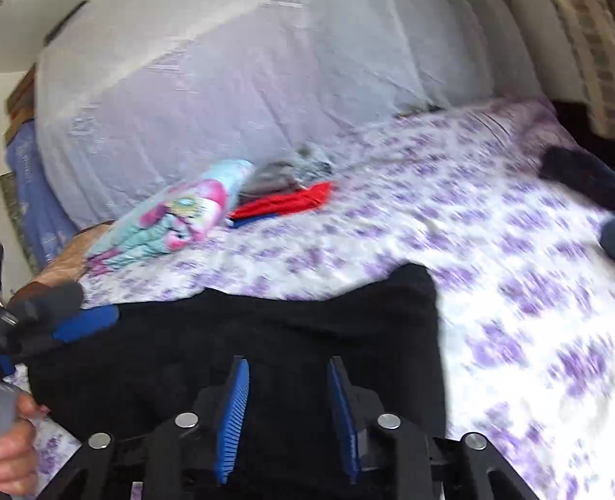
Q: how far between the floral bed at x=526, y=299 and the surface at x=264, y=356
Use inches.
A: about 9.1 inches
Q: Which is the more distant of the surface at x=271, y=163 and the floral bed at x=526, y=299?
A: the surface at x=271, y=163
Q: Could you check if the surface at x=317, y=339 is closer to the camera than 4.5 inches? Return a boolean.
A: false
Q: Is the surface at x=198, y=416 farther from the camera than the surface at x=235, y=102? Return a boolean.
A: false
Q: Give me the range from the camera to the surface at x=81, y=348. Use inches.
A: about 11.8 inches
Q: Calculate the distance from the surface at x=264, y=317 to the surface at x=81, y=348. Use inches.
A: about 10.7 inches
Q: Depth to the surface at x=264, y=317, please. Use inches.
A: about 10.9 inches
